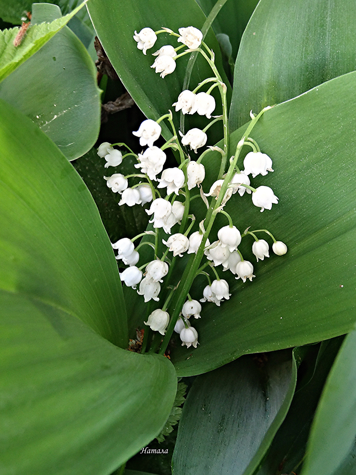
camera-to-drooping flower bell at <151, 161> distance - 0.134 m
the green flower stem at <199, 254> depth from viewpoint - 0.134 m
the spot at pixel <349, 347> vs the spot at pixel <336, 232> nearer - The spot at pixel <349, 347>
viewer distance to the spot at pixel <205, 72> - 0.171 m
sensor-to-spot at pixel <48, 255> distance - 0.112 m
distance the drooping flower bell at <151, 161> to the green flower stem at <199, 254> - 0.028 m
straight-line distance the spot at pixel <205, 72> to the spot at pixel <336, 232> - 0.075 m
